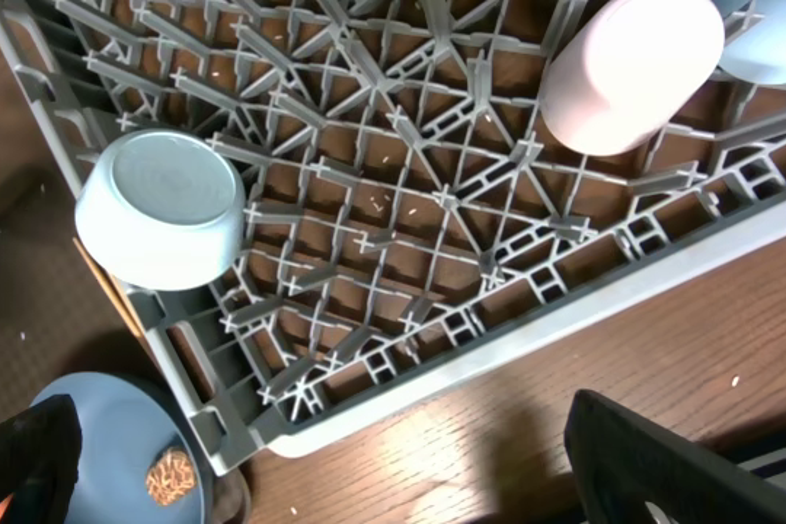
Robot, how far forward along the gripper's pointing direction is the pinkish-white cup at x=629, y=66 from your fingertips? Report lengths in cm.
Something like 16.5 centimetres.
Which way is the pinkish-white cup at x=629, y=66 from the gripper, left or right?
It's right for the pinkish-white cup at x=629, y=66.
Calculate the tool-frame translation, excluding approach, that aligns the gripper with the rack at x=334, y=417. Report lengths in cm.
Move the gripper 0.5 centimetres right and 18.8 centimetres down.
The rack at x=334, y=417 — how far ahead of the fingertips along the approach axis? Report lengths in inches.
About 8.1 inches along the axis.
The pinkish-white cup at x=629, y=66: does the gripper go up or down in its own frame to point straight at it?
Move up.
